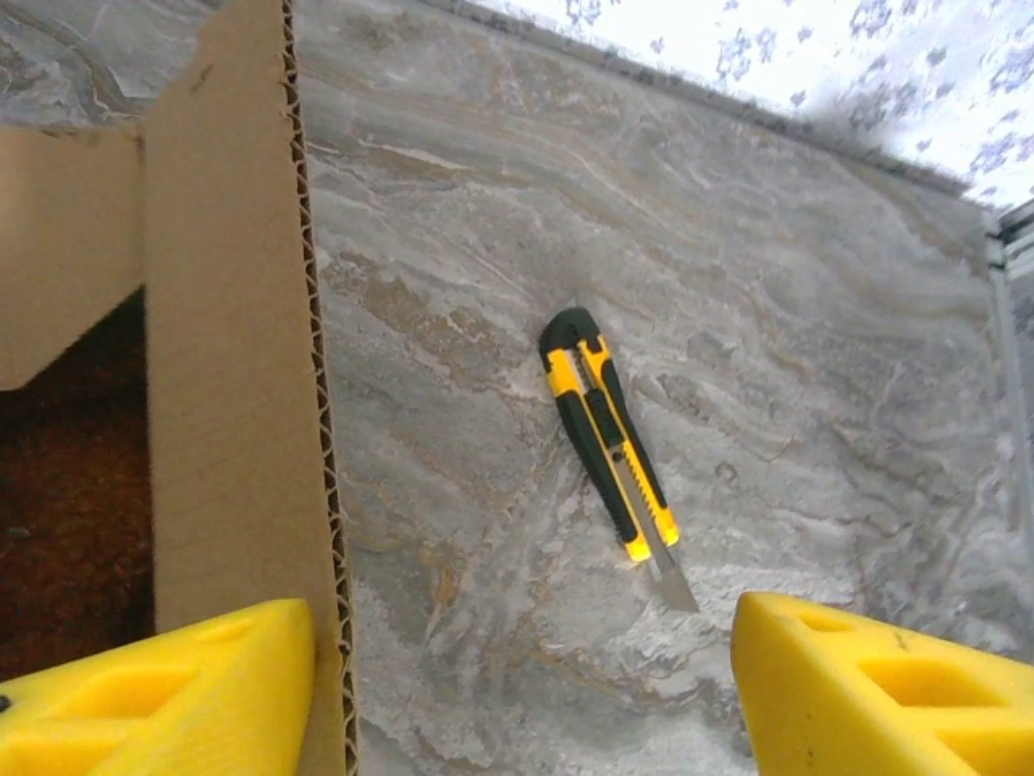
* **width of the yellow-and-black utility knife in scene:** 3 cm
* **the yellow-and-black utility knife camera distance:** 36 cm
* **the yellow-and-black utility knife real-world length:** 17 cm
